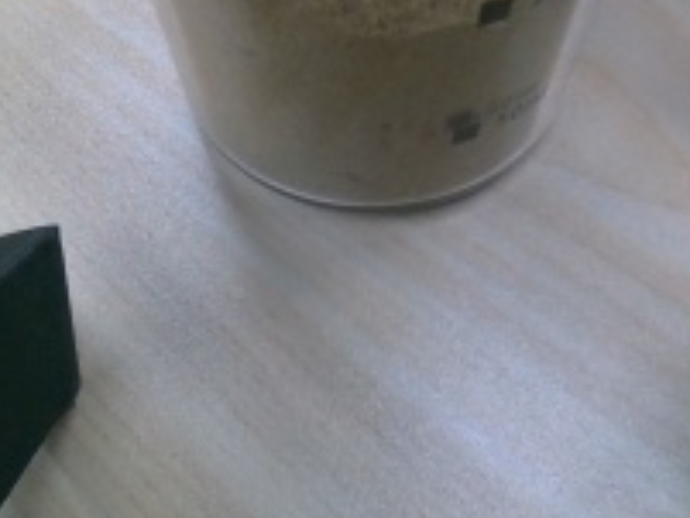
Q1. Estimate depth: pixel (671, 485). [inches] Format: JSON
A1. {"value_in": 4.6}

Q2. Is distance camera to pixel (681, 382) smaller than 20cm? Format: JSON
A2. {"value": true}

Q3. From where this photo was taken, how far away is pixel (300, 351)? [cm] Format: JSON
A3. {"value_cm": 12.6}

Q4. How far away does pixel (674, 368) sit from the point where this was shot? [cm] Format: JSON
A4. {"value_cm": 12.4}

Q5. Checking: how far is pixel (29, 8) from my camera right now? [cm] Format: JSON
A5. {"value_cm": 16.3}

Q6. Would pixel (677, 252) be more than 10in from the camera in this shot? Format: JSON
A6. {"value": false}

